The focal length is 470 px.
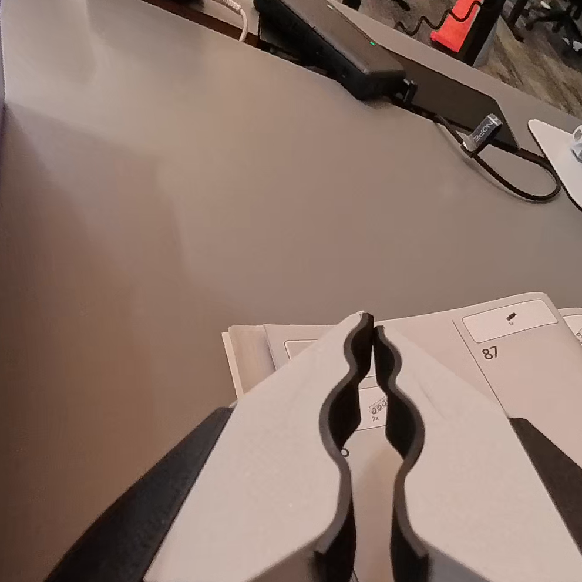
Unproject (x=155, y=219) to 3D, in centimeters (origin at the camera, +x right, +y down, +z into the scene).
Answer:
(-5.8, -2.9, 24.2)

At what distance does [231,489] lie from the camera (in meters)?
0.078

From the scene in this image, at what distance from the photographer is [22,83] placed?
0.282m

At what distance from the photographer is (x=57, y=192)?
9.33 inches

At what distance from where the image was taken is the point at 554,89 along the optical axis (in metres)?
3.376

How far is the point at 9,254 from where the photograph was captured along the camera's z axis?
0.207 m

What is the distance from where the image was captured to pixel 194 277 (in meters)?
0.224

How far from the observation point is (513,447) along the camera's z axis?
0.254 feet

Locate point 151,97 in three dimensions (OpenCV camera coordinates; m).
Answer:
(-0.072, -0.103, 0.309)

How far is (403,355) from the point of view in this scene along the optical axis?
0.111 meters

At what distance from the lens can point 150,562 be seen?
6.7 cm

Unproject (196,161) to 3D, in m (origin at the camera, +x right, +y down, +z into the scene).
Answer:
(-0.045, -0.064, 0.282)
